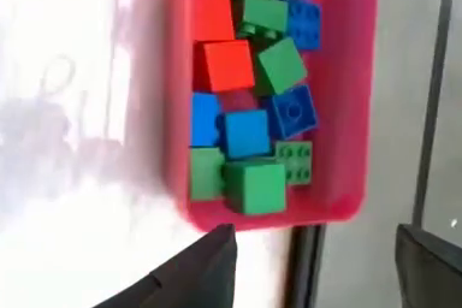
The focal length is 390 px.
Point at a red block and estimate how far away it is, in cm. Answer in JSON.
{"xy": [214, 27], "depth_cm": 23.4}
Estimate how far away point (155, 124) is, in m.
0.256
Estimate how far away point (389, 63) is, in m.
1.505
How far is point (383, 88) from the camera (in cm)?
150.6
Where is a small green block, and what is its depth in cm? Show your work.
Location: (291, 150)
Opposite edges: (294, 142), (294, 184)
Apparent size = 184 - 142 = 42 px
Real size ≈ 3.1 cm
Depth = focal length · real size / apparent size = 390 · 3.1 / 42 = 28.8 cm
